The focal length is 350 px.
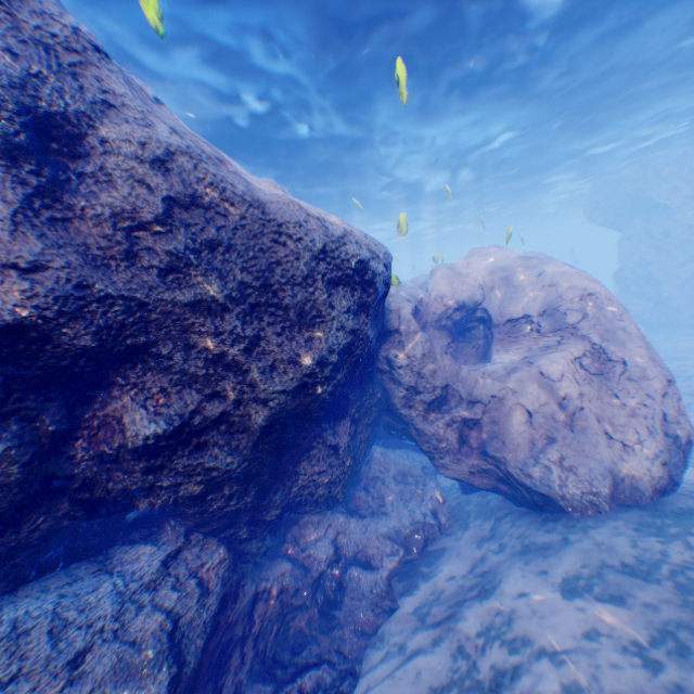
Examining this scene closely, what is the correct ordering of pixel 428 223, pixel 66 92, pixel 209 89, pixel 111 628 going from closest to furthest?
1. pixel 66 92
2. pixel 111 628
3. pixel 209 89
4. pixel 428 223

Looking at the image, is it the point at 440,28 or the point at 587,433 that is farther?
the point at 440,28

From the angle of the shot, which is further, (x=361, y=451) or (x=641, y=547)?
(x=361, y=451)

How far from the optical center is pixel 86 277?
11.1ft

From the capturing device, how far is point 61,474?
3508 mm

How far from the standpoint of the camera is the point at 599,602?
4172 mm

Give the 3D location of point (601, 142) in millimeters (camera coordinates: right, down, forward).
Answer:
(14782, -11882, 20172)

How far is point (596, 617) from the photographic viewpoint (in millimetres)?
3998

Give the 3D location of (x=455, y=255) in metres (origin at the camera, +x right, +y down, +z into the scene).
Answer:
(21.71, -18.25, 69.12)

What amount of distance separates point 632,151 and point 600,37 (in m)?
16.5

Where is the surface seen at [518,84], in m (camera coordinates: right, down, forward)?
(6.25, -9.56, 12.62)

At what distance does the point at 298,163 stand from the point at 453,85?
23.2 feet

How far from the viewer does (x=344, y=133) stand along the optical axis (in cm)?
1395

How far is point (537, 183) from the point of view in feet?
87.4

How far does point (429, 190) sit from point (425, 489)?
20904 mm

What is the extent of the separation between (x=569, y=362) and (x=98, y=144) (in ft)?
26.8

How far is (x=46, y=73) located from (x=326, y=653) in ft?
27.4

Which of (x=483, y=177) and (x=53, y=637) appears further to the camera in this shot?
(x=483, y=177)

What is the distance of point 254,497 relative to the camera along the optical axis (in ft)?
16.1

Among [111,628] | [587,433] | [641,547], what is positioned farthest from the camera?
[587,433]

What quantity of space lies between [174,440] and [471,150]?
19.8 metres

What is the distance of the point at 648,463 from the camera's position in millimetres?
6031

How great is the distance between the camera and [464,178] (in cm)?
2223
